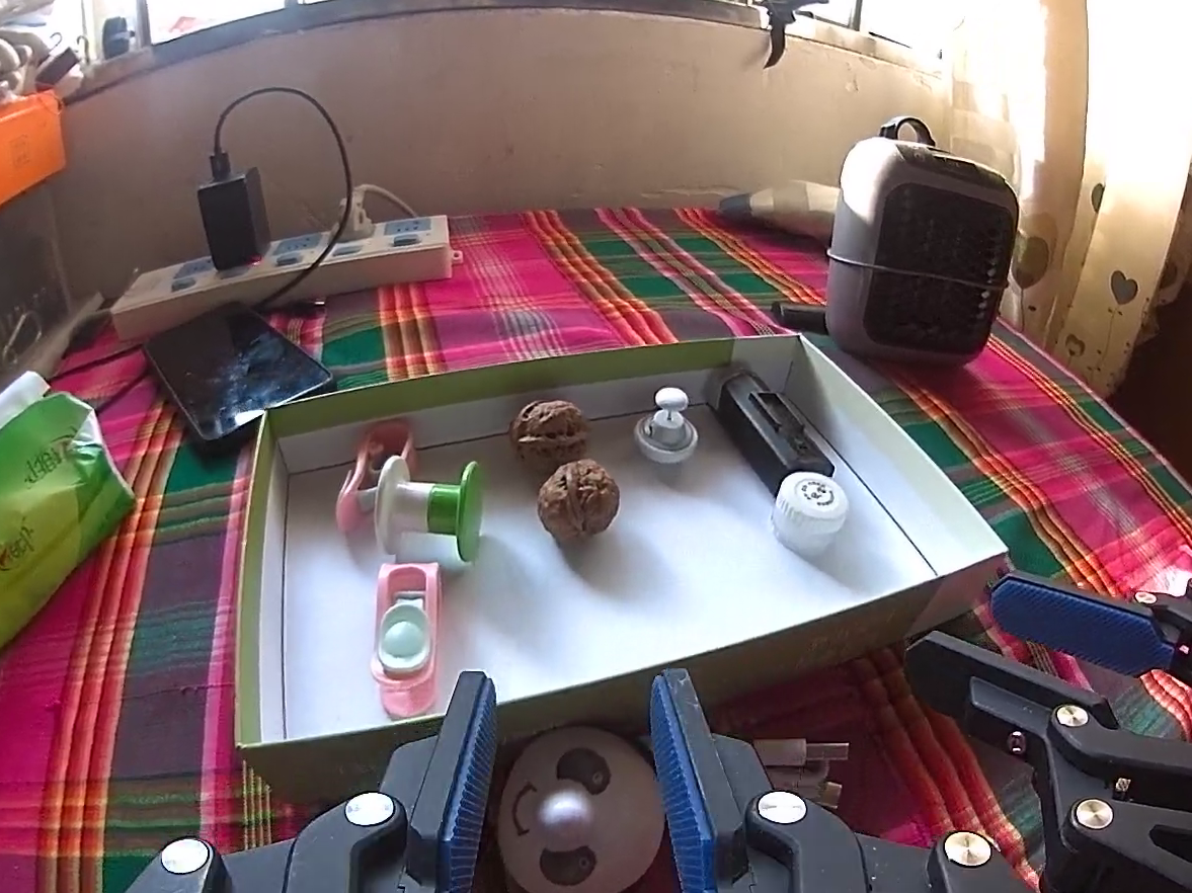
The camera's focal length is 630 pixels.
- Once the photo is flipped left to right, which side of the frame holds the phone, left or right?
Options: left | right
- right
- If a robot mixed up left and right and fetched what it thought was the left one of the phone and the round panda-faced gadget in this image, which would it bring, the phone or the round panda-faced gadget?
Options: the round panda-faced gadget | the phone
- the round panda-faced gadget
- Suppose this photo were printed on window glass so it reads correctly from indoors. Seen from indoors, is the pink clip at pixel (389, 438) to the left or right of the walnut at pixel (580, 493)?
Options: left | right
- left
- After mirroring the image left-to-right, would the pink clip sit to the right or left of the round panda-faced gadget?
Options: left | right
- right
